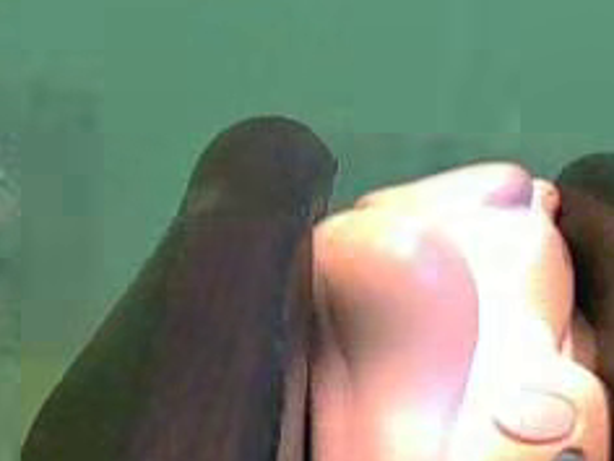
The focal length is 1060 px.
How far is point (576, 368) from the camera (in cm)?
7.4
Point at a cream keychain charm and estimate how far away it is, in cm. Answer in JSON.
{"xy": [461, 402], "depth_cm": 7.1}
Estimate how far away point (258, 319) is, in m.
0.066
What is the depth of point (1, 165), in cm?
18.5
